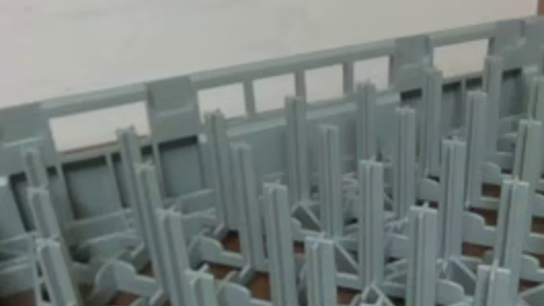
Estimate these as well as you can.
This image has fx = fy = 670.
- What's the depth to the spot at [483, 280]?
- approximately 263 millimeters
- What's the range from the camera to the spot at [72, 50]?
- approximately 582 millimeters
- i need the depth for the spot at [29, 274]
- approximately 414 millimeters
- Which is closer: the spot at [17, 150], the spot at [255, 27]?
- the spot at [17, 150]
